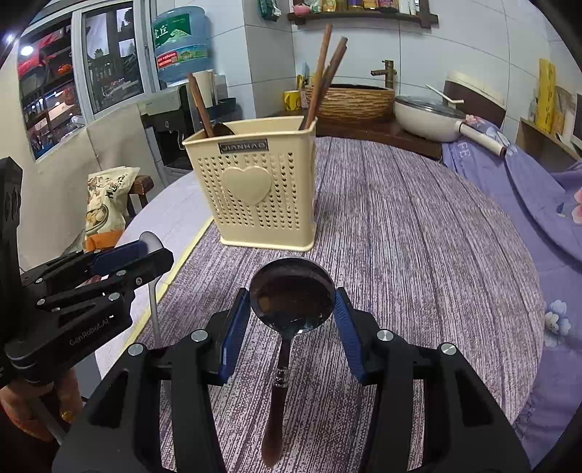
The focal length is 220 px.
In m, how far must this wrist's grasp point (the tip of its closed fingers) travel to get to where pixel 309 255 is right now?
0.156

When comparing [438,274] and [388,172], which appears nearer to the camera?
[438,274]

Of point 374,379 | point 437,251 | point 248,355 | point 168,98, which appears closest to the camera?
point 374,379

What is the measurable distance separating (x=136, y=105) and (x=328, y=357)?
127.8 cm

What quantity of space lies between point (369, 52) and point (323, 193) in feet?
3.250

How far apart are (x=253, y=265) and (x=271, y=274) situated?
168mm

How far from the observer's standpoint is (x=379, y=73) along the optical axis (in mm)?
764

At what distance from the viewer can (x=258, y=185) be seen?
23.3 centimetres

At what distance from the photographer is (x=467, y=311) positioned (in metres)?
0.188

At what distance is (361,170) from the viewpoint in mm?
454

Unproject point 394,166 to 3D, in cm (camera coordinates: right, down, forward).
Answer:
(24.1, -15.9, 46.3)

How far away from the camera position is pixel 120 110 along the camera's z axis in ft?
2.383

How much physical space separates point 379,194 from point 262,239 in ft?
0.748

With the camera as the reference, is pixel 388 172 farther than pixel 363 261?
Yes

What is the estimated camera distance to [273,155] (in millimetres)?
206

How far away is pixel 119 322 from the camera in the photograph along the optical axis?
79 mm

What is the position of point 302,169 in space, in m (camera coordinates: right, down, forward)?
(0.012, -0.064, 0.212)

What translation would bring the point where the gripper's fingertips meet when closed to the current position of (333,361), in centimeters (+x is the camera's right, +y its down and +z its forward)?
(3.8, 8.0, 5.0)

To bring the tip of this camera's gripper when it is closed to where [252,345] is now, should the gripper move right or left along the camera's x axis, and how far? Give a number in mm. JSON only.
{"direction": "left", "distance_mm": 38}

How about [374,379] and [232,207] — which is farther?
[232,207]

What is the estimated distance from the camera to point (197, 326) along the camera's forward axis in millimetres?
215

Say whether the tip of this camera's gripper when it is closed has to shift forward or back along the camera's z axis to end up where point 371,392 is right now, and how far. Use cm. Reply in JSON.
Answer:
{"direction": "forward", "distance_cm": 2.1}

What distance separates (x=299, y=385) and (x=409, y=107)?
31.01 inches

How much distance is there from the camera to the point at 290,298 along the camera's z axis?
0.111 m

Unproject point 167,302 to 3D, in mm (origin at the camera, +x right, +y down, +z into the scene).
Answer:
(-153, 85, 239)

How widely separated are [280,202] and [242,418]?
0.736ft

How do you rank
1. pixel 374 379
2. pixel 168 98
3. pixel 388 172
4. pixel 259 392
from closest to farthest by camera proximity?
1. pixel 374 379
2. pixel 259 392
3. pixel 388 172
4. pixel 168 98
